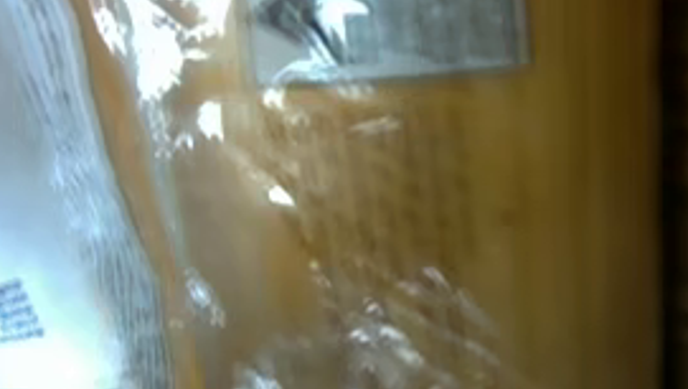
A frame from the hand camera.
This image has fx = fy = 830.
<question>Give me the range from the camera to the point at (217, 100).
(a) 2.8 in
(b) 5.6 in</question>
<answer>a</answer>
<question>I'd like the distance from the camera to the point at (585, 288).
(a) 2.9 in
(b) 5.8 in</question>
<answer>a</answer>
<question>What distance separates the point at (166, 153) from the camera?
(a) 1.2 in
(b) 0.8 in
(c) 1.9 in
(d) 3.0 in</question>
<answer>d</answer>
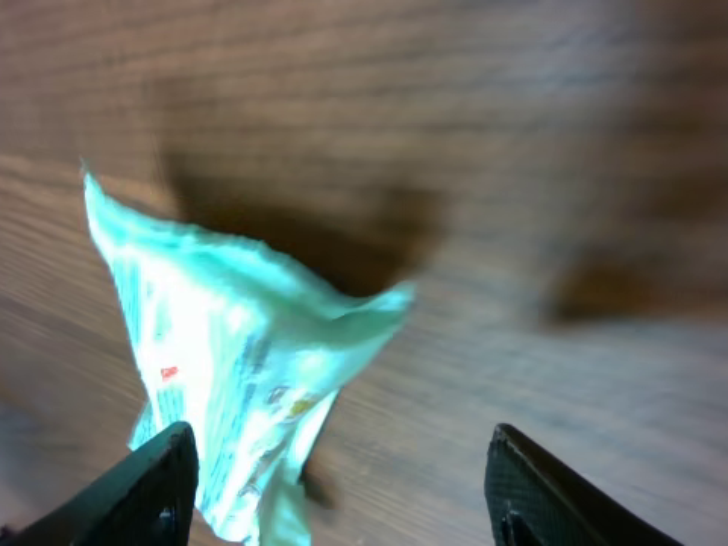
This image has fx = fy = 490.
<question>Give me the range from the camera to the point at (79, 109).
(a) 21.7 in
(b) 10.9 in
(c) 5.5 in</question>
<answer>c</answer>
<question>I'd like the distance from the camera to the point at (15, 114).
(a) 3.8 in
(b) 6.1 in
(c) 9.7 in
(d) 15.6 in</question>
<answer>b</answer>
<question>What distance separates the point at (567, 490) from the camera?
(a) 2.7 in
(b) 1.4 in</question>
<answer>a</answer>
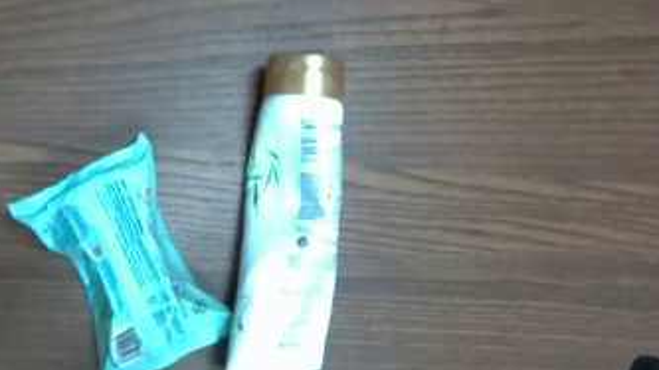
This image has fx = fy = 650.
<question>Give me the range from the camera to the point at (218, 319).
(a) 22.2 in
(b) 14.5 in</question>
<answer>b</answer>
<question>I'd like the distance from the camera to the point at (315, 258).
(a) 14.5 in
(b) 29.6 in
(c) 7.0 in
(d) 60.8 in</question>
<answer>a</answer>
<question>What distance separates the point at (198, 167) from the camera?
(a) 15.5 in
(b) 9.5 in</question>
<answer>a</answer>
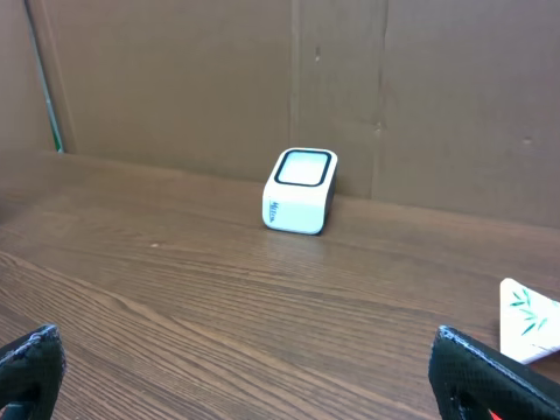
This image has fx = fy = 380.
<question>Give me the range from the camera to the point at (273, 67).
(a) 25.1 in
(b) 42.6 in</question>
<answer>a</answer>
<question>I'd like the distance from the camera to the point at (406, 25).
(a) 21.0 in
(b) 11.6 in</question>
<answer>a</answer>
<question>What distance separates the point at (548, 366) from the camera?
(a) 3.5 in
(b) 13.0 in
(c) 6.8 in
(d) 1.8 in</question>
<answer>b</answer>
